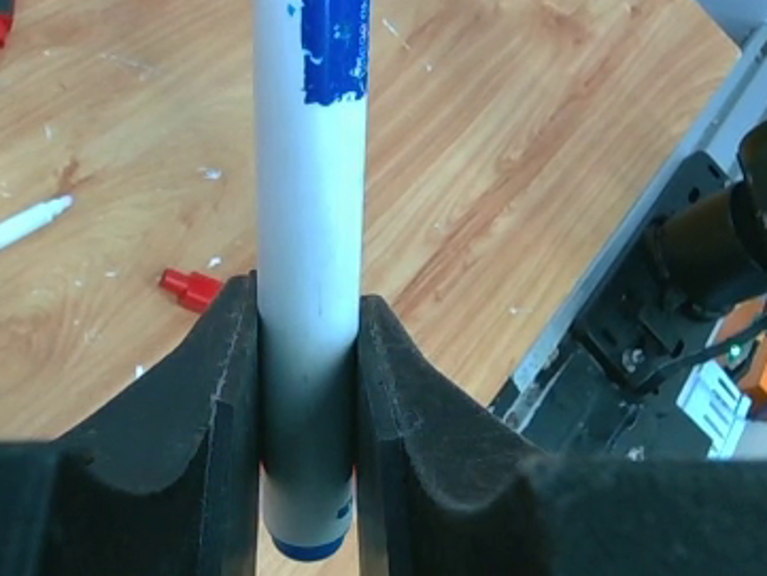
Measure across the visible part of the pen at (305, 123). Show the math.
True size: about 1.4 cm
Edges: (256, 123), (366, 123)
Size in the image = 366 - 256 = 110 px
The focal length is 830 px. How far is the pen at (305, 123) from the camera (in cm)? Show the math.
Distance = focal length * true size / size in the image = 830 * 1.4 / 110 = 10.6 cm
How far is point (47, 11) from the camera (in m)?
0.378
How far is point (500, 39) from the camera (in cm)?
52.1
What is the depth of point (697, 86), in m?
0.606
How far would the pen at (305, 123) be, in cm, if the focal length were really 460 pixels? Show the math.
Distance = focal length * true size / size in the image = 460 * 1.4 / 110 = 5.9 cm
